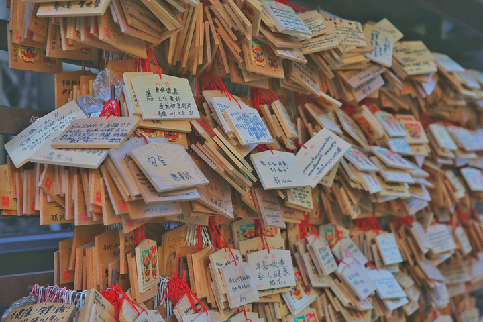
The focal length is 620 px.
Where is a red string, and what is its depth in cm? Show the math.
Position in the image: (221, 236)
Edges: (210, 216), (237, 264)
Size in pixels = √((237 − 210)² + (264 − 216)²) = 55 px
Real size ≈ 9.5 cm
Depth = focal length × real size / size in pixels = 620 × 9.5 / 55 = 107.1 cm
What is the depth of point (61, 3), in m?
0.89
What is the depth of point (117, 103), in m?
0.95
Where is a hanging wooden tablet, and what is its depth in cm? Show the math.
Position in the image: (96, 133)
Edges: (52, 141), (137, 125)
Size in pixels = √((137 − 52)² + (141 − 125)²) = 86 px
Real size ≈ 12.5 cm
Depth = focal length × real size / size in pixels = 620 × 12.5 / 86 = 90.1 cm
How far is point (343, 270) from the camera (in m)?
1.20
